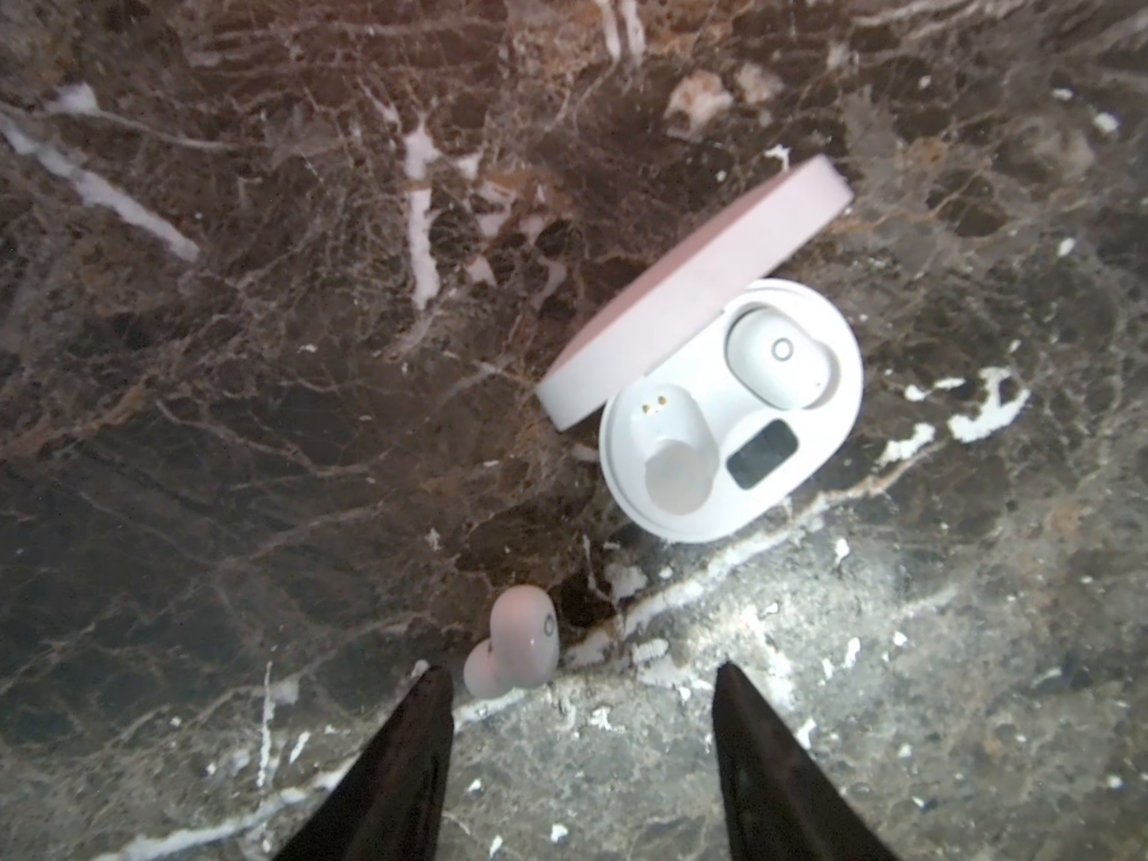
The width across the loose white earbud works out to 17 mm.
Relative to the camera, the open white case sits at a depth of 103 mm.
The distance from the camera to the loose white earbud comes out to 109 mm.
